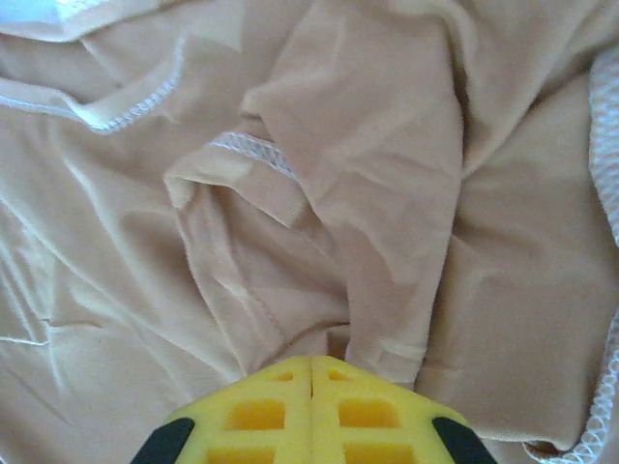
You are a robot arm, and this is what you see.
[request] Would you say the point at column 320, row 409 or the point at column 563, row 252 is farther from the camera? Reply in plain English.
[reply] That would be the point at column 563, row 252.
[request] What distance is the sleeve cloth near column 386, row 146 from the camera at? Roughly is fine. Reply in plain English.
[reply] Maybe 4 in.
[request] Estimate how far from the lens the point at column 581, row 87 is. Roughly is fine. Reply in plain English.
[reply] I'd say 4 in.
[request] The point at column 221, row 118 is it farther from camera than the point at column 470, row 259?
[reply] yes
